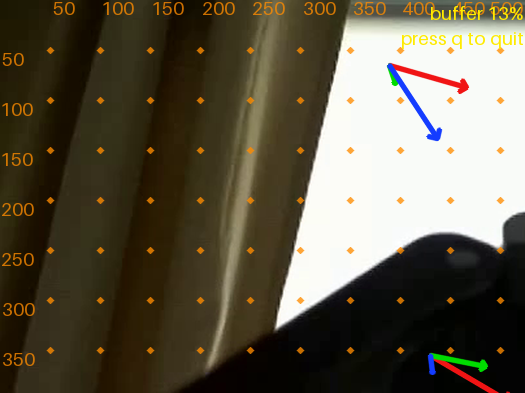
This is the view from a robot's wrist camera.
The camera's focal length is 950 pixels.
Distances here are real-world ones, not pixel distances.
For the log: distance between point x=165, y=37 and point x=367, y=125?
About 27.6 centimetres
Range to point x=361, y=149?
About 122.2 centimetres
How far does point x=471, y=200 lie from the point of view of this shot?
About 116.5 centimetres
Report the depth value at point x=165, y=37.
About 121.3 centimetres
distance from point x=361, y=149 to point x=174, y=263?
About 29.1 centimetres
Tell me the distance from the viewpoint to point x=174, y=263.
About 108.0 centimetres
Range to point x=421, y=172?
About 119.4 centimetres
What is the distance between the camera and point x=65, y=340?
About 106.2 centimetres
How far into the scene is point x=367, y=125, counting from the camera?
About 123.4 centimetres
